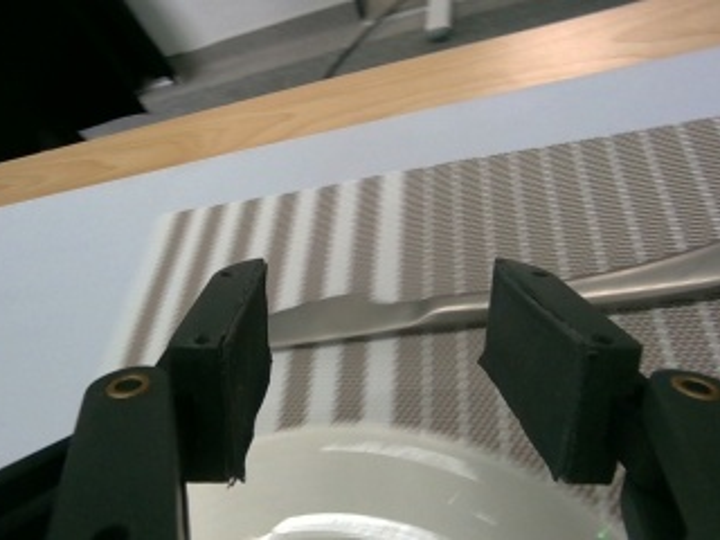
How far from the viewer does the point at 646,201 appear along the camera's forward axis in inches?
7.47

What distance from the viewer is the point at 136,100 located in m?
1.348

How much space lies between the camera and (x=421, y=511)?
150 mm

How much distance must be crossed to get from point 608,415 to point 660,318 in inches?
4.40

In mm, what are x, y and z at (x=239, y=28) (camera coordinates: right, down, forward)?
(-422, -849, 1688)

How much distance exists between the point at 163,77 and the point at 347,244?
6.314 ft

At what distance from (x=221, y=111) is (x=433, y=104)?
6.76 inches

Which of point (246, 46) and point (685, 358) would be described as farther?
point (246, 46)

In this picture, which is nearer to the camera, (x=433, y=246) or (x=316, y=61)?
(x=433, y=246)

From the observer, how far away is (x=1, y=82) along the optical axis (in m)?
1.260

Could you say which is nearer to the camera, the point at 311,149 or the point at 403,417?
the point at 403,417

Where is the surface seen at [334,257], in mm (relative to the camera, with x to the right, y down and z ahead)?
(-12, -6, 224)

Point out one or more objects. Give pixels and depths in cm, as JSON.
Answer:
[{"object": "silver table knife", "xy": [680, 275], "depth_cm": 16.4}]

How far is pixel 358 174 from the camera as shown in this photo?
0.250 metres

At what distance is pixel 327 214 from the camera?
0.240 m

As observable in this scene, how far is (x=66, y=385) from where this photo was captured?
23.5cm

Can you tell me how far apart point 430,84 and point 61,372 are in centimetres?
26.5

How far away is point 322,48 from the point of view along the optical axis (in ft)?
5.281
